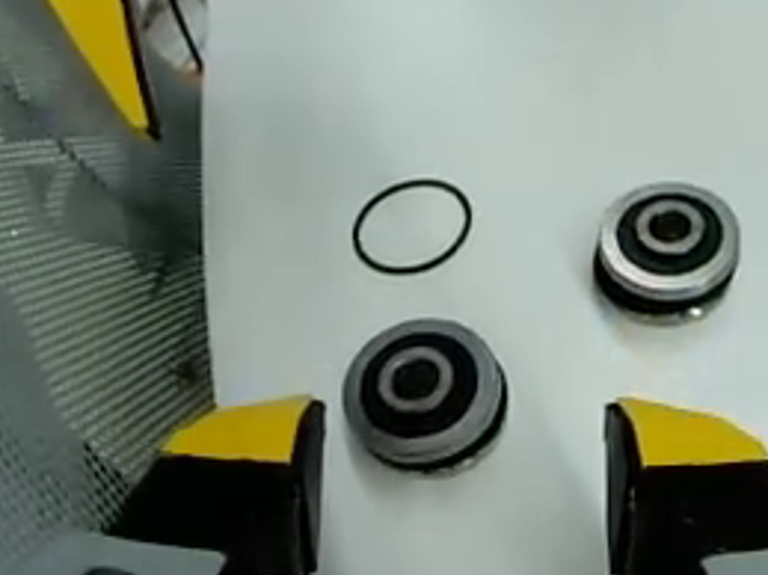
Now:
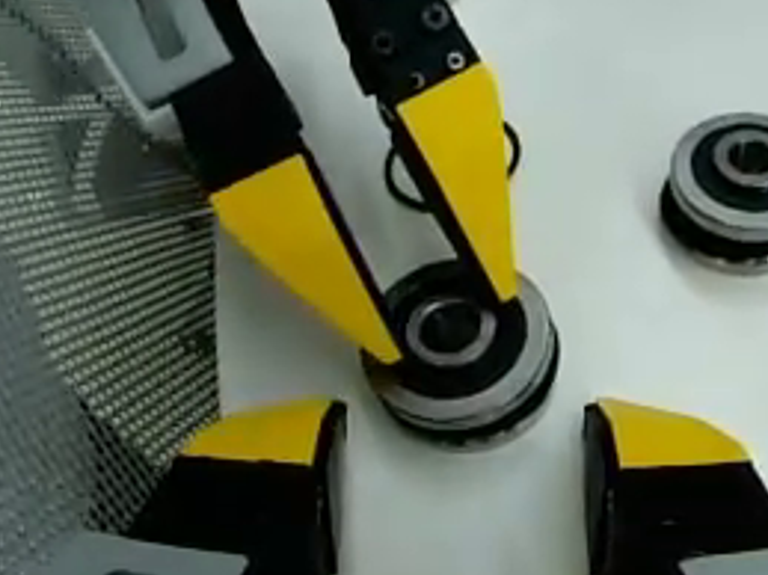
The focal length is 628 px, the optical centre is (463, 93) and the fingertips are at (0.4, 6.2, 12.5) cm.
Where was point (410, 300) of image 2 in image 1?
[382, 355]
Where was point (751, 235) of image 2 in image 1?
[671, 295]
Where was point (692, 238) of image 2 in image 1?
[620, 297]
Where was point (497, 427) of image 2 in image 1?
[459, 456]
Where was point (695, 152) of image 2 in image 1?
[620, 222]
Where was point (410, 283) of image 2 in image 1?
[381, 340]
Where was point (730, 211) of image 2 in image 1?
[652, 276]
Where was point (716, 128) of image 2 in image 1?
[639, 199]
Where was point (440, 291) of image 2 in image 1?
[407, 346]
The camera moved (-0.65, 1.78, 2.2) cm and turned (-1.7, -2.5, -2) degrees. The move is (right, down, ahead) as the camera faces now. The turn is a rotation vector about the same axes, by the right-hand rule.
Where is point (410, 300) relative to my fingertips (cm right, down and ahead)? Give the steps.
In image 1: (382, 355)
Lens distortion: too large to triangulate
Depth ≈ 13.4 cm
Right of the camera ≈ -1.2 cm
Down from the camera ≈ 4.6 cm
Offset = (right, down, depth) − fingertips = (-1.2, 4.6, 13.4) − (0.4, 6.2, 12.5) = (-1.6, -1.6, 0.9) cm
Between the fingers? maybe
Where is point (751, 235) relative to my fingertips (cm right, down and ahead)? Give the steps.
In image 1: (671, 295)
Lens distortion: too large to triangulate
Depth ≈ 13.2 cm
Right of the camera ≈ 6.7 cm
Down from the camera ≈ 3.3 cm
Offset = (right, down, depth) − fingertips = (6.7, 3.3, 13.2) − (0.4, 6.2, 12.5) = (6.3, -2.9, 0.7) cm
Between the fingers? no
